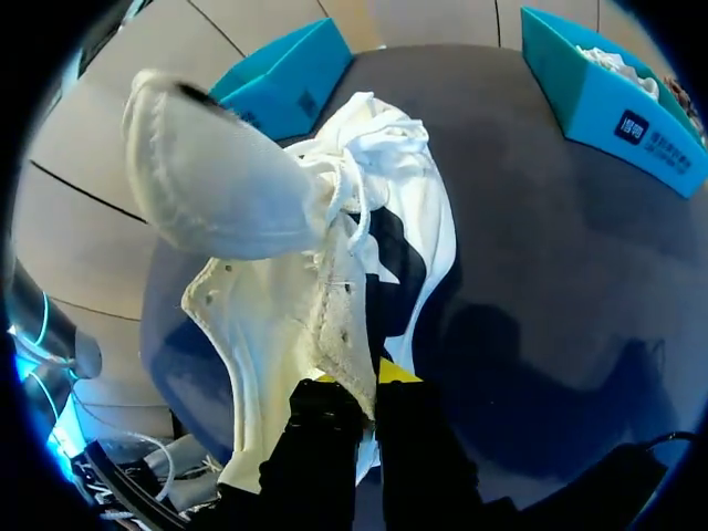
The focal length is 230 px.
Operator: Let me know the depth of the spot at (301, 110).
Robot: 305 mm.
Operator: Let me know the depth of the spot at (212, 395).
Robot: 289 mm.
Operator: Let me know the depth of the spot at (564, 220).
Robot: 186 mm.
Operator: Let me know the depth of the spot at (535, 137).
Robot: 215 mm.
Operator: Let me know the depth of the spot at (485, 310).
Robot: 200 mm.
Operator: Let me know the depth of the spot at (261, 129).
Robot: 341 mm.
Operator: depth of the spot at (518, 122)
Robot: 228 mm.
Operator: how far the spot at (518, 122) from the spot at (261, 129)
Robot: 430 mm.
